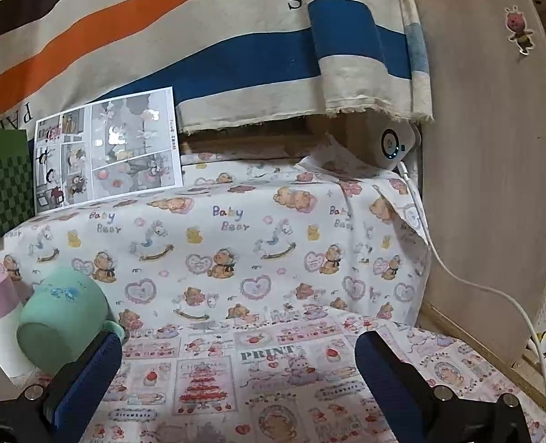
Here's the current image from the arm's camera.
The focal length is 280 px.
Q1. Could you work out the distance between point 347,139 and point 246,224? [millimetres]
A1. About 247 millimetres

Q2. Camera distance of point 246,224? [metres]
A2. About 0.291 metres

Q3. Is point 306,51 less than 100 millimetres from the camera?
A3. No

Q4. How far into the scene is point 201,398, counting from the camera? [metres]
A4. About 0.195 metres

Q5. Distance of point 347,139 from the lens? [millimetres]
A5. About 432 millimetres

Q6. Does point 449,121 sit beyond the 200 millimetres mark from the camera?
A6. Yes

